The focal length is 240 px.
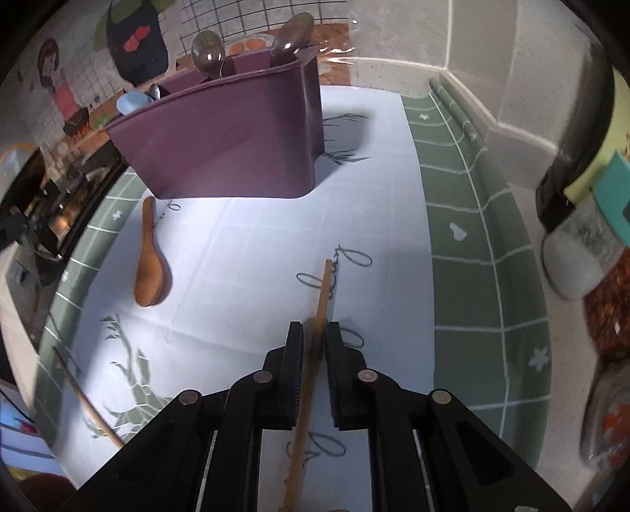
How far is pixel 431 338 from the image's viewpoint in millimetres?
120

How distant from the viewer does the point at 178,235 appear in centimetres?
18.3

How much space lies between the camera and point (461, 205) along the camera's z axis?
16.4 centimetres

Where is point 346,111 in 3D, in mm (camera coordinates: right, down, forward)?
(41, -196, 257)

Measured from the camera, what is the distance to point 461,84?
195mm

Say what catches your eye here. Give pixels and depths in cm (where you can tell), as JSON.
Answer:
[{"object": "wooden spoon", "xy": [152, 268], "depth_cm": 16.2}, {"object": "wooden chopstick", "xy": [325, 292], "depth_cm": 14.3}, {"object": "caddy", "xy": [236, 154], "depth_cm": 15.1}, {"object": "shaker", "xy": [579, 252]}]

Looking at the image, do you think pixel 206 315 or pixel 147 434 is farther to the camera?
pixel 206 315

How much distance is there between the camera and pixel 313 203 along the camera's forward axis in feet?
0.593

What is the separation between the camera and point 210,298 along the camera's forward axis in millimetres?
150

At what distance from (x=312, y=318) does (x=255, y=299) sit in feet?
0.122

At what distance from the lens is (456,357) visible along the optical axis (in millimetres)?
112

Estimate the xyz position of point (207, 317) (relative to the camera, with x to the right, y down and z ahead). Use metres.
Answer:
(-0.068, 0.032, 0.143)

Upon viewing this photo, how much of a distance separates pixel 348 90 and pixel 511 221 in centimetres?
30.4

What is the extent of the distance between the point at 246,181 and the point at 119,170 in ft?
0.967

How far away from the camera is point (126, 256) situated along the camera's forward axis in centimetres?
18.1

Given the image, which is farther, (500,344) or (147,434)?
(500,344)

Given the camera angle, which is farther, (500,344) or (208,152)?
(208,152)

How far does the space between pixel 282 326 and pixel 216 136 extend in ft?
0.432
